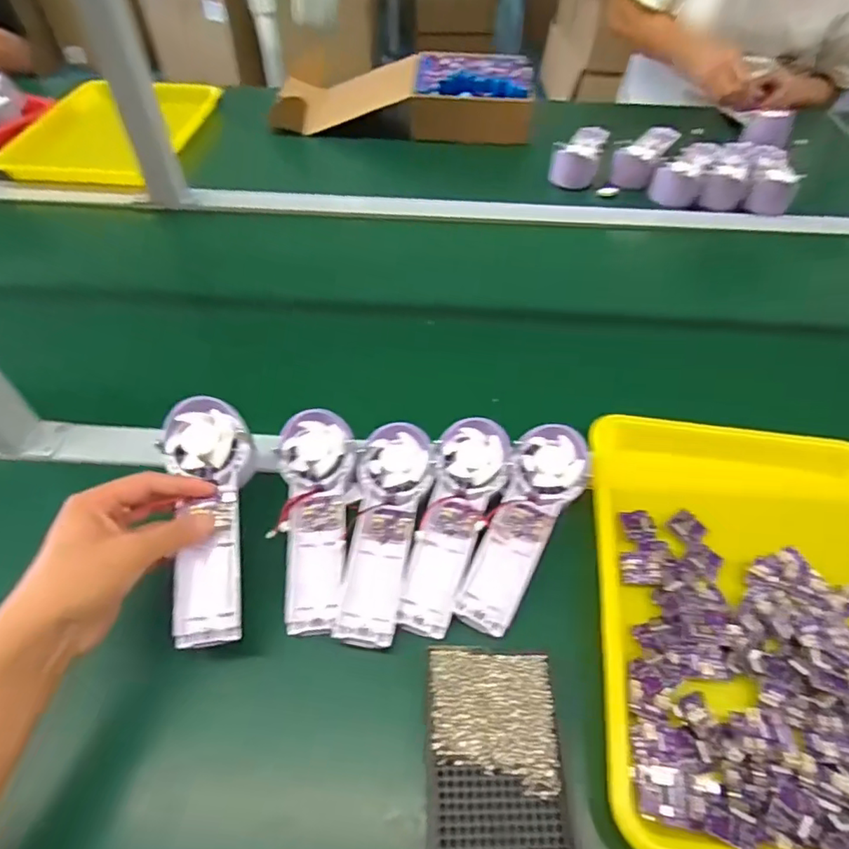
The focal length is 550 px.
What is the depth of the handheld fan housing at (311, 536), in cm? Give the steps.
Edge pixels: (320, 409), (296, 636)
Real size ≈ 18.4 cm
Apparent size = √((320 - 296)² + (636 - 409)²) = 228 px
Distance from the camera = focal length × real size / apparent size = 550 × 18.4 / 228 = 44.4 cm
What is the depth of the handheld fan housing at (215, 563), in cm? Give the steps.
Edge pixels: (202, 395), (218, 645)
Real size ≈ 18.8 cm
Apparent size = √((218 - 202)² + (645 - 395)²) = 251 px
Distance from the camera = focal length × real size / apparent size = 550 × 18.8 / 251 = 41.2 cm
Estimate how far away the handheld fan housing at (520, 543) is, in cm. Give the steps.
Edge pixels: (566, 425), (486, 634)
Real size ≈ 18.3 cm
Apparent size = √((566 - 486)² + (634 - 425)²) = 224 px
Distance from the camera = focal length × real size / apparent size = 550 × 18.3 / 224 = 44.9 cm
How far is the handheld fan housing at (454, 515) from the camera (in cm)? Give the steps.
Edge pixels: (484, 419), (428, 638)
Real size ≈ 18.5 cm
Apparent size = √((484 - 428)² + (638 - 419)²) = 226 px
Distance from the camera = focal length × real size / apparent size = 550 × 18.5 / 226 = 45.0 cm
